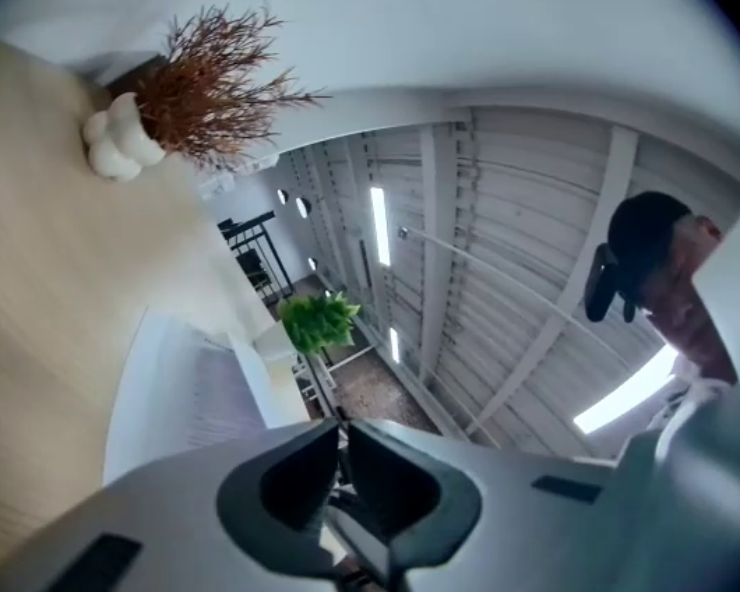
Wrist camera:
* **deeper object, pixel x=451, y=211 vs pixel x=496, y=402:** Pixel x=496, y=402
* **3D distance between pixel x=546, y=312 and pixel x=418, y=409:** 340 cm
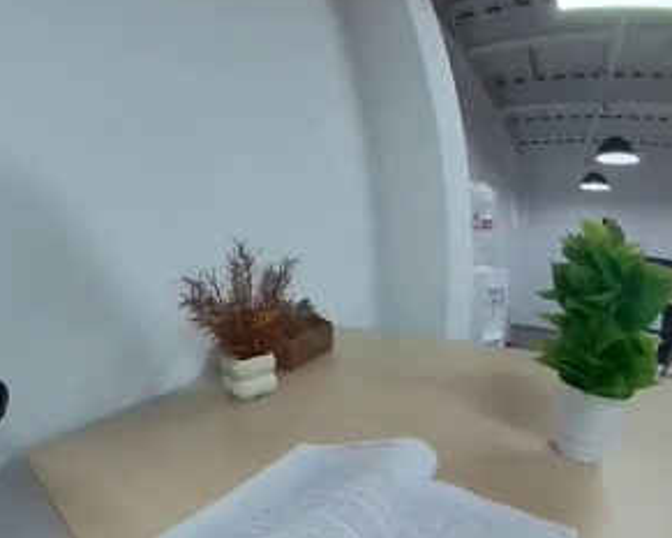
* **deeper object, pixel x=262, y=155 vs pixel x=407, y=301:** Pixel x=407, y=301
* **3D distance between pixel x=423, y=319 and pixel x=352, y=428:** 110 cm
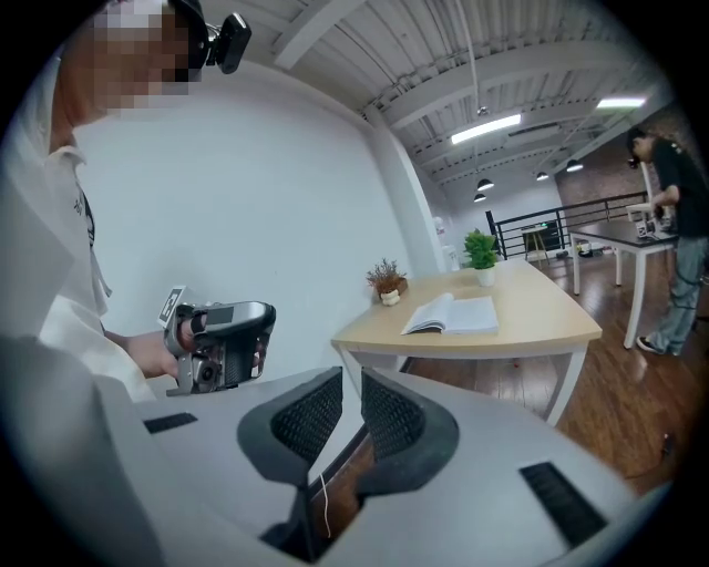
* **deeper object, pixel x=440, y=362 vs pixel x=305, y=384:** Pixel x=440, y=362
* **3D distance between pixel x=316, y=203 and pixel x=450, y=380:** 156 cm
